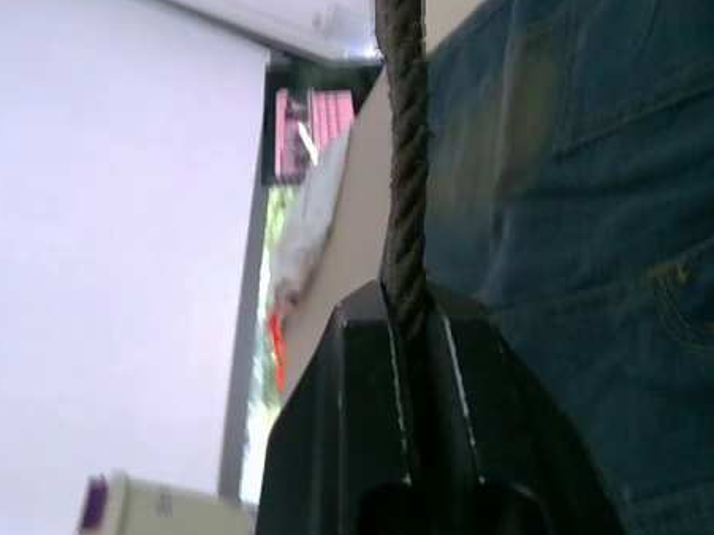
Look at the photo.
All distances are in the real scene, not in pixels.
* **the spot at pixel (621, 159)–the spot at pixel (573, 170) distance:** 3.2cm
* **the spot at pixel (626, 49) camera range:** 28.6cm
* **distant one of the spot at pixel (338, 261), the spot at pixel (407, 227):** the spot at pixel (338, 261)
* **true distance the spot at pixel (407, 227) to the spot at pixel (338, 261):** 54.9cm
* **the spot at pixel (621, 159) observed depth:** 26.2cm
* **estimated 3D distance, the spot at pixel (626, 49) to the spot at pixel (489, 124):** 11.4cm
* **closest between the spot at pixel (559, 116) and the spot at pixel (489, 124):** the spot at pixel (559, 116)
